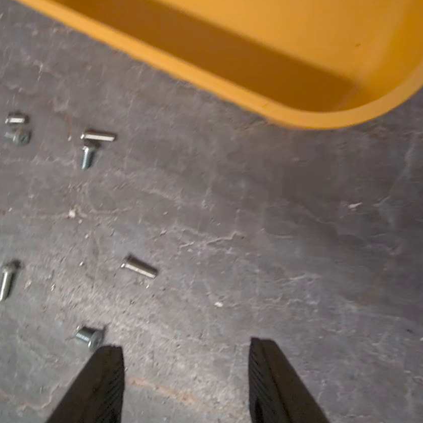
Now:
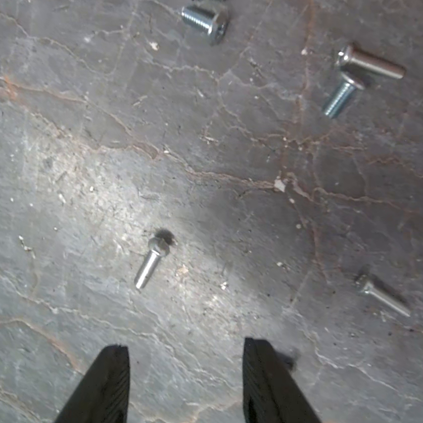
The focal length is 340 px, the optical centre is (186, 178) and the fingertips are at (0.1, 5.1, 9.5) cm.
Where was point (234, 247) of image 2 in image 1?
[54, 259]
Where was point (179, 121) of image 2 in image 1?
[14, 190]
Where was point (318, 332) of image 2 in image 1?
[112, 306]
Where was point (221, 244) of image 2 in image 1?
[46, 259]
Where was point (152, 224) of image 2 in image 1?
[7, 256]
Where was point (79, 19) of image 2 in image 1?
out of view
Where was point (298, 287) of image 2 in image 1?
[94, 277]
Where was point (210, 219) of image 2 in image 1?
[38, 245]
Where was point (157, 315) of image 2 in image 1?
[17, 320]
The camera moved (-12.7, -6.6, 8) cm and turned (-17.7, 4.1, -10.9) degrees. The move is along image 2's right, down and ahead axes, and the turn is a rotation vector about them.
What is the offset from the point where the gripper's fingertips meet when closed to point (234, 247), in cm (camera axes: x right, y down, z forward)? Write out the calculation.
Match in image 1: (54, 259)
Lens distortion: small
Without the rotation = (54, 259) rotated by (17.7, -4.1, 10.9) degrees = (24, 125)
Shift in x = 24 − 234 = -210 px
Pixels from centre = 24 − 186 = -162 px
Depth = (focal length × move right − pixels from centre × move ahead) ÷ shift = (340 × (-12.7) − (-162) × 8) ÷ (-210) = (-4318 − (-1296)) ÷ (-210) = -3022 ÷ (-210) = 14.4 cm
Right of the camera ≈ 2.0 cm
Down from the camera ≈ 2.7 cm
From the fingertips = (right, down, depth) − fingertips = (2.0, 2.7, 14.4) − (0.1, 5.1, 9.5) = (1.9, -2.4, 4.9) cm
Would the fingertips close on that exact spot? no
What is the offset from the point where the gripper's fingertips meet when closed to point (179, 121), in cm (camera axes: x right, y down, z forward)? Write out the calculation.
Match in image 1: (14, 190)
Lens distortion: small
Without the rotation = (14, 190) rotated by (17.7, -4.1, 10.9) degrees = (-17, 42)
Shift in x = -17 − 179 = -196 px
Pixels from centre = -17 − 186 = -203 px
Depth = (focal length × move right − pixels from centre × move ahead) ÷ shift = (340 × (-12.7) − (-203) × 8) ÷ (-196) = (-4318 − (-1624)) ÷ (-196) = -2694 ÷ (-196) = 13.7 cm
Right of the camera = (x − centre x) × depth ÷ focal length = (179 − 186) × 13.7 ÷ 340 = -0.3 cm
Down from the camera = (y − centre y) × depth ÷ focal length = (121 − 178) × 13.7 ÷ 340 = -2.3 cm
From the fingertips = (right, down, depth) − fingertips = (-0.3, -2.3, 13.7) − (0.1, 5.1, 9.5) = (-0.4, -7.4, 4.2) cm
Would the fingertips close on that exact spot? no
